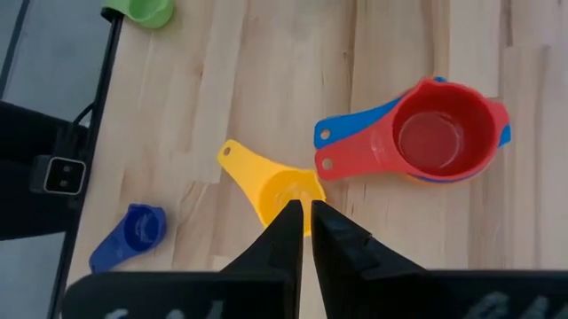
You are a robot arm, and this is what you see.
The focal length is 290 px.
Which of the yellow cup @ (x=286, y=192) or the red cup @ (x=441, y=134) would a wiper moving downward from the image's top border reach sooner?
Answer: the red cup
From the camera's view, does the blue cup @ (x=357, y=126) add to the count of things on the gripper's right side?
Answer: yes
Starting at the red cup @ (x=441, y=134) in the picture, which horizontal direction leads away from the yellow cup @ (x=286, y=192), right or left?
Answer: right
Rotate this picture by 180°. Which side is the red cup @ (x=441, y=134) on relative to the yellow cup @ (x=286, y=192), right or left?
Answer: left
